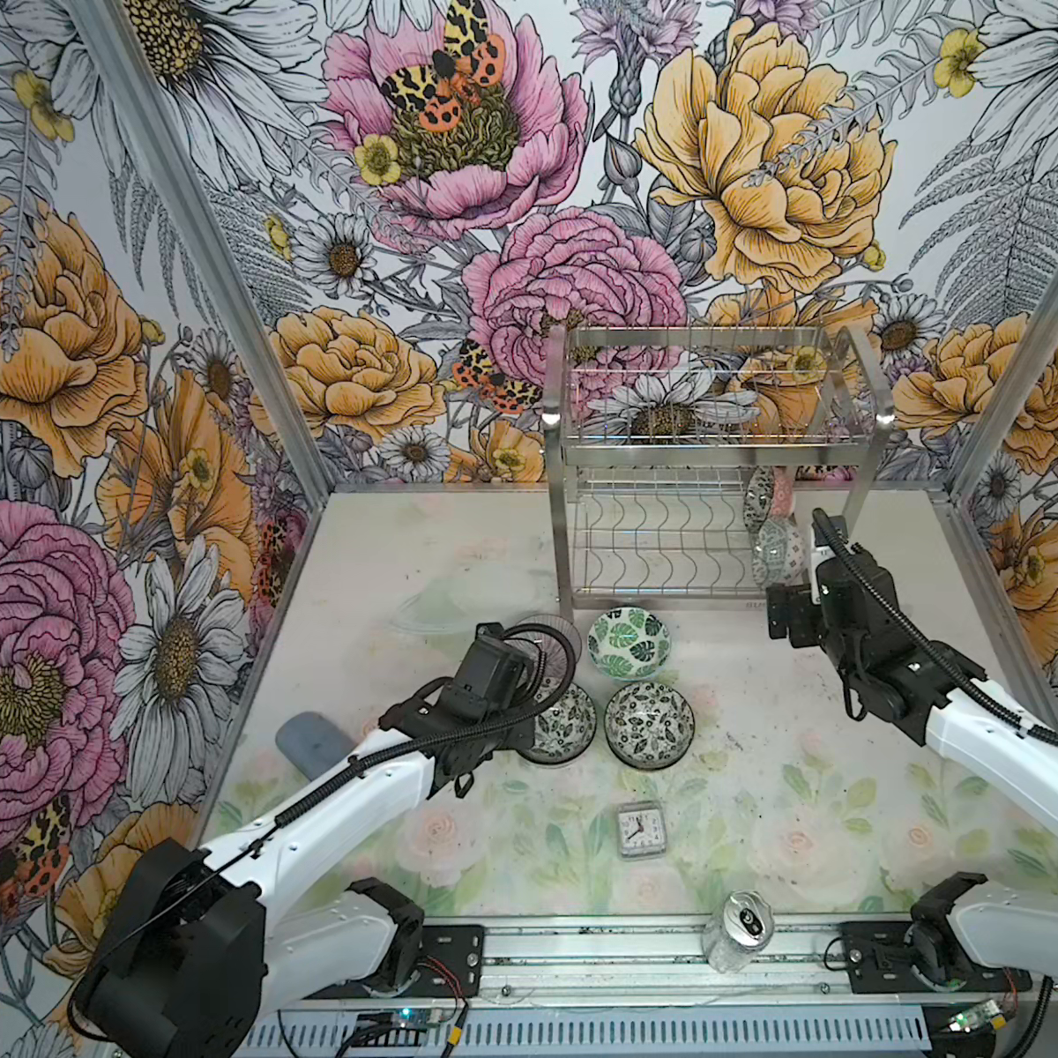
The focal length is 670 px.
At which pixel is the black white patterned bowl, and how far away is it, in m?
(648, 725), 0.905 m
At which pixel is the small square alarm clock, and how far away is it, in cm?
(639, 824), 83.1 cm
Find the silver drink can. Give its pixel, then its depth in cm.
(747, 920), 65.8 cm
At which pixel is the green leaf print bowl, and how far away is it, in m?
(623, 644), 1.006 m
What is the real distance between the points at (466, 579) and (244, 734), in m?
0.384
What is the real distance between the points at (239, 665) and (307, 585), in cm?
15.4
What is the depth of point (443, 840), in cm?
83.7
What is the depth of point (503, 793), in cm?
87.6
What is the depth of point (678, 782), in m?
0.887
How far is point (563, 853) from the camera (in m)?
0.828
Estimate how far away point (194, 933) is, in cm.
46.1
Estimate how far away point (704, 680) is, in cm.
98.2
